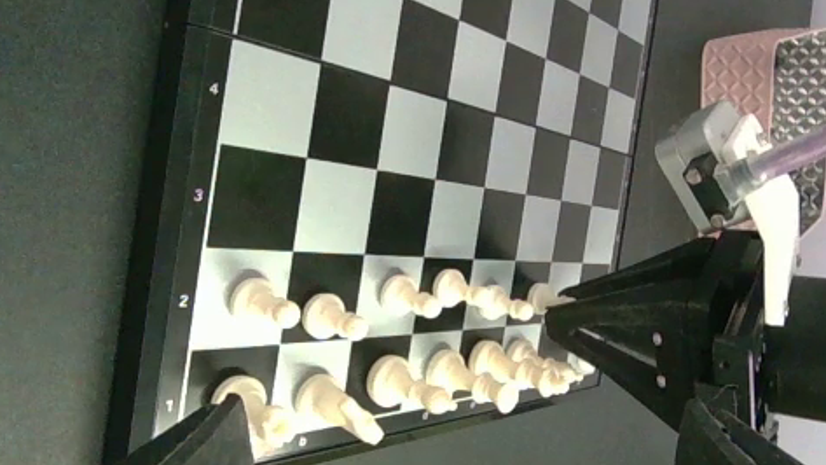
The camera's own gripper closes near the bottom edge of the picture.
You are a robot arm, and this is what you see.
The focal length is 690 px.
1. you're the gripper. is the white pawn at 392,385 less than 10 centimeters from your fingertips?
no
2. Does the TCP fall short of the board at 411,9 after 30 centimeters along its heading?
no
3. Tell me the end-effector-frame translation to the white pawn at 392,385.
You'd move 2.9 centimeters left, 10.3 centimeters down and 13.4 centimeters forward.
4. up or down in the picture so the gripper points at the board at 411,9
Up, in the camera frame.
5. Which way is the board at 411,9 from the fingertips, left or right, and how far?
2.2 centimeters left.
